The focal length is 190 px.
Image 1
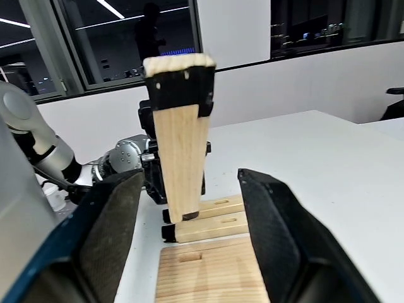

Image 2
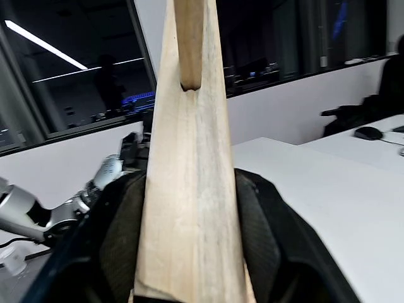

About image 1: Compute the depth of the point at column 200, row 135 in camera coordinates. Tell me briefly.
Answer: Somewhere near 99 millimeters.
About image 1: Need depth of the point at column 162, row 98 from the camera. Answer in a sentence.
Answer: It's about 79 millimeters away.
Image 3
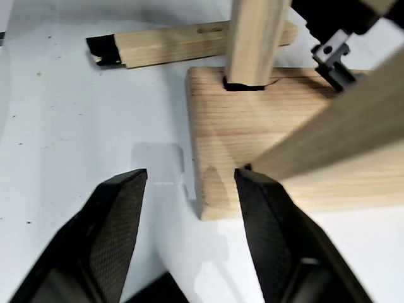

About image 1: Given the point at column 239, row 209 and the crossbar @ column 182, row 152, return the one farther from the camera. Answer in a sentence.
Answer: The point at column 239, row 209 lies farther out.
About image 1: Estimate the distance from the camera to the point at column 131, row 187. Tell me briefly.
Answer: Close to 90 millimeters.
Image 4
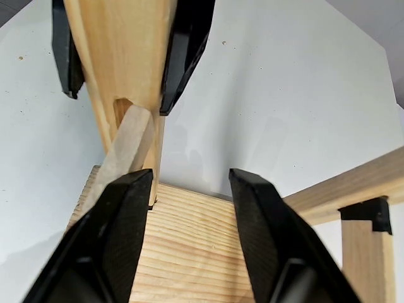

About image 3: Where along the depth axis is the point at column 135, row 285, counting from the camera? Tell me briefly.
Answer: Depth: 123 millimeters.
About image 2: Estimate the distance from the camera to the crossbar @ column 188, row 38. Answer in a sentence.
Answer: It's roughly 86 millimeters from the lens.
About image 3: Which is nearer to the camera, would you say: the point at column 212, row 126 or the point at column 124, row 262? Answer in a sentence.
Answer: The closer one is the point at column 124, row 262.
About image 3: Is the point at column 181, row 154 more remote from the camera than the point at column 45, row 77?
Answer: nope
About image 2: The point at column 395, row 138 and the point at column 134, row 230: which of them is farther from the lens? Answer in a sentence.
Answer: The point at column 395, row 138 lies farther out.
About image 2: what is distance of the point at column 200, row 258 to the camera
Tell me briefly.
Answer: 72 millimeters from the camera.
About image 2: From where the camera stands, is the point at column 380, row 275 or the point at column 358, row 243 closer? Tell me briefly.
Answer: The point at column 380, row 275, I think.
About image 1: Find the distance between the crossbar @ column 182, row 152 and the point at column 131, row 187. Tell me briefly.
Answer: Straight line: 33 millimeters.
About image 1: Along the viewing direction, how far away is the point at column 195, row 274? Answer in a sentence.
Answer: The camera is 278 millimeters from the point at column 195, row 274.
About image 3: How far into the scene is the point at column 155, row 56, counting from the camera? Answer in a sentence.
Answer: Its depth is about 208 millimeters.
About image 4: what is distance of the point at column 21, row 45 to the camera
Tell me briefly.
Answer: 218 millimeters, roughly.
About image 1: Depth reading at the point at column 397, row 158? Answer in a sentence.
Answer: I'd say 473 millimeters.
